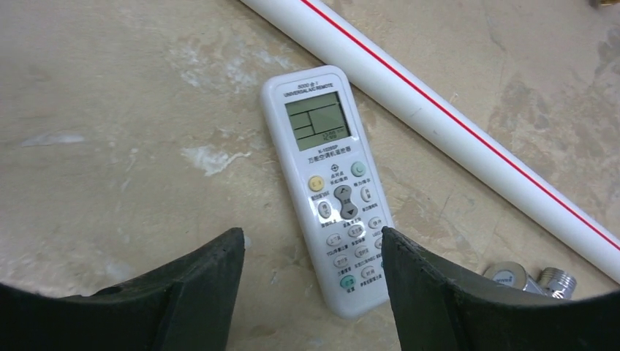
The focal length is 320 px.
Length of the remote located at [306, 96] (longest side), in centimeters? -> 12.9
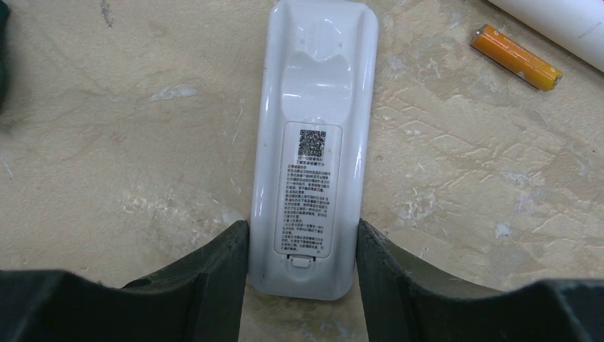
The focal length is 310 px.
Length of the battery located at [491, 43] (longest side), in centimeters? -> 4.3
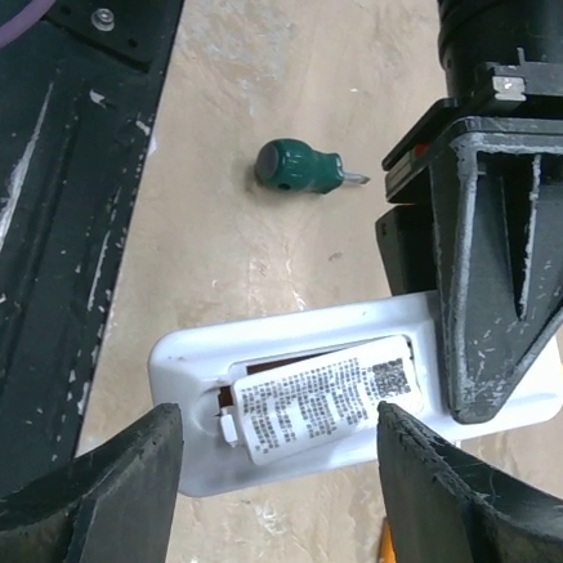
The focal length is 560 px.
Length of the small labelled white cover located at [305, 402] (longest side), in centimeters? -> 5.5
